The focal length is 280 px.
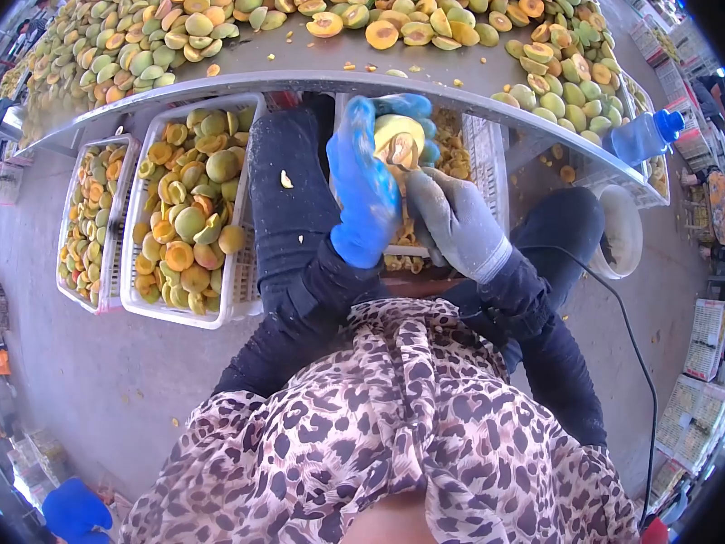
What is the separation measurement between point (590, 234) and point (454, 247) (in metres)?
0.323

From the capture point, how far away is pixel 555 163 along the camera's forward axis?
2.469ft

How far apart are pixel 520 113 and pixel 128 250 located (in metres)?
0.851

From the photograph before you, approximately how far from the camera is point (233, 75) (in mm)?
326

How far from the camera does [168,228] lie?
0.462m

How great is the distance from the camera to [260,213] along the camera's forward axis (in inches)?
15.19

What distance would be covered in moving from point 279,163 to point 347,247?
0.214 m

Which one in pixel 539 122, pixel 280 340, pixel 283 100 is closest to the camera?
pixel 280 340

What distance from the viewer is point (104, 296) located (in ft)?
1.622

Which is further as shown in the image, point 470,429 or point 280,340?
point 280,340

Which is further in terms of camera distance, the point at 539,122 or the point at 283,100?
the point at 283,100

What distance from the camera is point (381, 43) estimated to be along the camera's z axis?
361mm

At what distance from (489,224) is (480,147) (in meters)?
0.444

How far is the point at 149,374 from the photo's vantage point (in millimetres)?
770

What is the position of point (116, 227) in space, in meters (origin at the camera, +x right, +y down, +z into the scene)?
(-0.654, -0.117, 0.519)

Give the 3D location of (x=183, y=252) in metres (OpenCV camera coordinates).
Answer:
(-0.345, -0.037, 0.458)

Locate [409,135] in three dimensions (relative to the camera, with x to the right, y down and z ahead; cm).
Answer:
(4.1, -11.4, 21.3)

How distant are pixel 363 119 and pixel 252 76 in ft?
0.976

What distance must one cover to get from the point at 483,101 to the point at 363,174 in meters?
0.285

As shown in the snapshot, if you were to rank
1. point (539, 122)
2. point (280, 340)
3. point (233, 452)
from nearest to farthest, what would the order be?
point (233, 452) → point (280, 340) → point (539, 122)

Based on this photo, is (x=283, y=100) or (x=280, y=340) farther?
(x=283, y=100)

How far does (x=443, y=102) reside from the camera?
0.403 m

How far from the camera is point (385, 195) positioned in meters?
0.207
